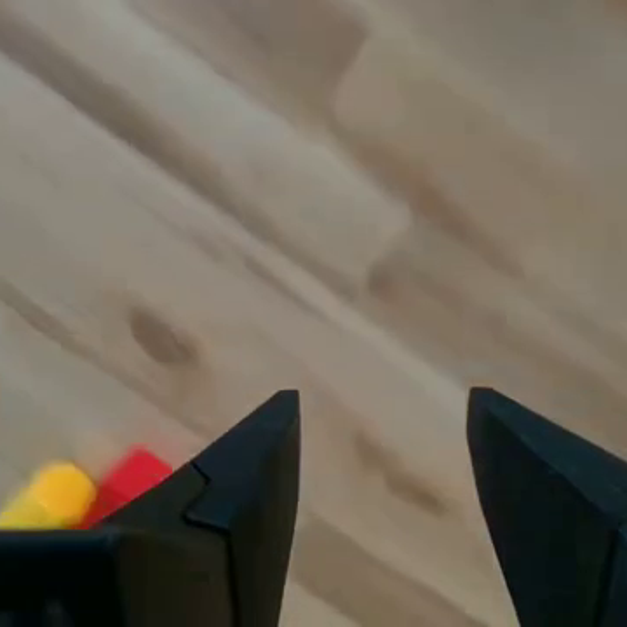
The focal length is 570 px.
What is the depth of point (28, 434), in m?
0.28
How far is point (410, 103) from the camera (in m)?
0.20
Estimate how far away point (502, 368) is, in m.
0.22
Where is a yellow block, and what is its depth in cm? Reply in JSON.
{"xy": [49, 505], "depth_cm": 25.5}
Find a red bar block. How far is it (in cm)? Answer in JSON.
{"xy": [138, 472], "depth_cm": 25.8}
